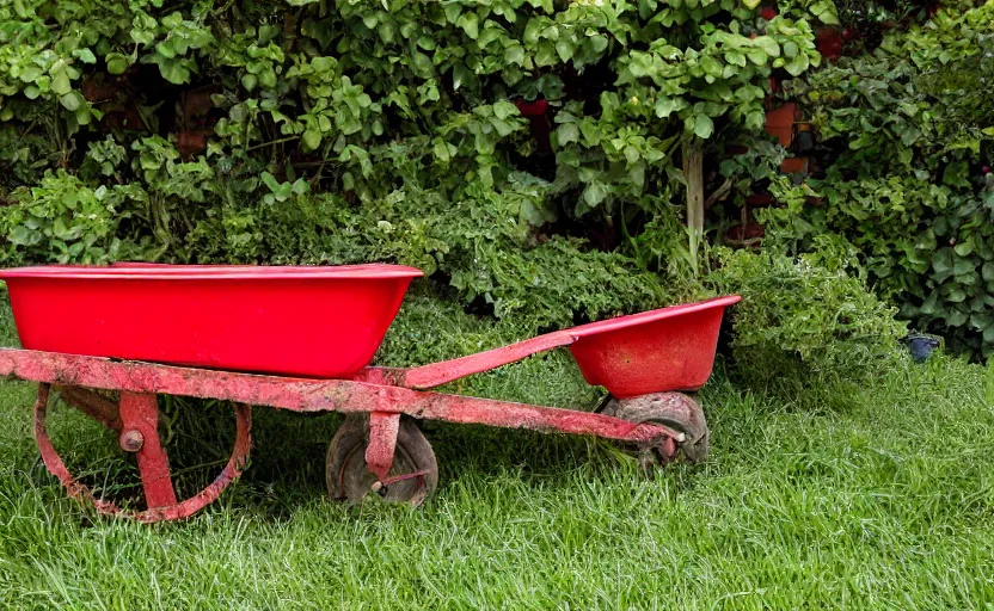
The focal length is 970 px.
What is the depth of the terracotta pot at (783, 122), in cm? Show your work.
Edge pixels: (790, 102), (782, 146)
Actual size ~ 21.3 cm
Size in the image = sqrt((790 - 782)**2 + (146 - 102)**2) = 45 px
Distance = focal length * actual size / size in the image = 970 * 21.3 / 45 = 459.1 cm
